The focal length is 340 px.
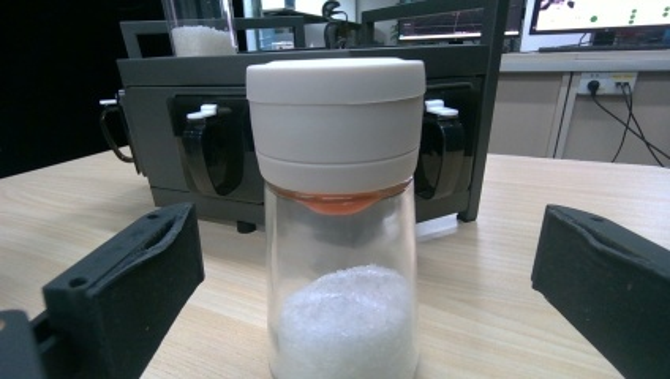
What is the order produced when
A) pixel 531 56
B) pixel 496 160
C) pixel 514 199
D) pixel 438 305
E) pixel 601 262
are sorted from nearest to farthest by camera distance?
pixel 601 262
pixel 438 305
pixel 514 199
pixel 496 160
pixel 531 56

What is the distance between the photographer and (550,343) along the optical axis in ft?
0.58

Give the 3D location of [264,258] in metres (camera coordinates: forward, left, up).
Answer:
(0.262, 0.053, -0.051)

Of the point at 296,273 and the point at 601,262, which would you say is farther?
the point at 296,273

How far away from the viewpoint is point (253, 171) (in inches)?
11.09

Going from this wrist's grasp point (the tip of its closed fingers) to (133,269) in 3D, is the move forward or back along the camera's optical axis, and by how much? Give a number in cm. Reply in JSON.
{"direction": "back", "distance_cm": 4.8}

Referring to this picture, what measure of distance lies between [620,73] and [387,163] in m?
1.77

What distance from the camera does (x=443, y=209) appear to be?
11.64 inches

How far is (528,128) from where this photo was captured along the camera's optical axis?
5.240 ft

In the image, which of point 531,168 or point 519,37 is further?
point 519,37

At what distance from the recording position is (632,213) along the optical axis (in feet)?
1.06

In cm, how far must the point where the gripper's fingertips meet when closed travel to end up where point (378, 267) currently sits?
2.1

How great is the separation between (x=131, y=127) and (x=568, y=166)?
20.76 inches

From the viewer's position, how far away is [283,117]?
3.91 inches

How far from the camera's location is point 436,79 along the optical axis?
24.0 centimetres

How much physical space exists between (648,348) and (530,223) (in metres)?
0.27

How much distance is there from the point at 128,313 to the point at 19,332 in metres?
0.02

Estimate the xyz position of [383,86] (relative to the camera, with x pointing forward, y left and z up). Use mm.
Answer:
(95, -14, 29)

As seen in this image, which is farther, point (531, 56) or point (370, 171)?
point (531, 56)

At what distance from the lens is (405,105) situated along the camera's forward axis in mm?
101

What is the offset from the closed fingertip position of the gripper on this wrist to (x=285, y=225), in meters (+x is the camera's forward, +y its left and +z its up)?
(0.003, 0.025, -0.003)

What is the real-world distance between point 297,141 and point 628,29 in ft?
7.24

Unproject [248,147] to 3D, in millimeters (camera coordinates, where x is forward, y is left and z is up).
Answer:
(270, 67, 34)

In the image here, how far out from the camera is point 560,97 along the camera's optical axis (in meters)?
1.48

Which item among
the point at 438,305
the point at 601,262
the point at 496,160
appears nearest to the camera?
the point at 601,262

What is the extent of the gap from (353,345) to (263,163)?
73 mm

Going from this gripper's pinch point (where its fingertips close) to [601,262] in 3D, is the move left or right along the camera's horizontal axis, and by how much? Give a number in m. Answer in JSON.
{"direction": "right", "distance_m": 0.046}
